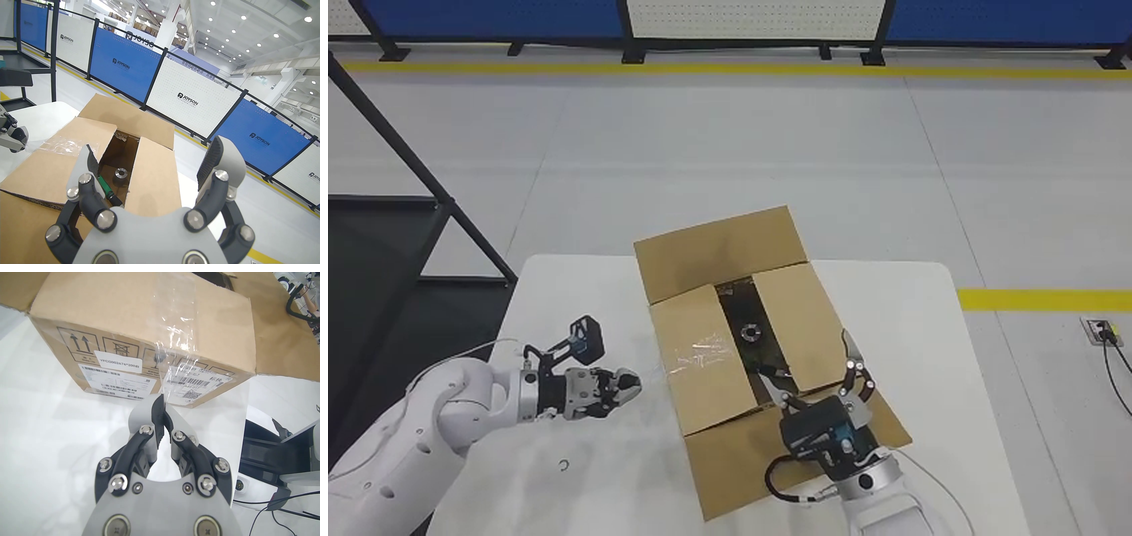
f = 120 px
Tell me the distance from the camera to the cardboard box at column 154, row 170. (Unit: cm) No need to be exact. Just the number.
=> 29
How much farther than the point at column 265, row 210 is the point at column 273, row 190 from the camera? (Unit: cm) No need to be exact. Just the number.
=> 57
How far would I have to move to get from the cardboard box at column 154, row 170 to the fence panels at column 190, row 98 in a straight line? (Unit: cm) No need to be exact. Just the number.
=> 220
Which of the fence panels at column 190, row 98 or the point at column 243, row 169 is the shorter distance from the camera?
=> point at column 243, row 169
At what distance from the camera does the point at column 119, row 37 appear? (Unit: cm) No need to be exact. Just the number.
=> 216
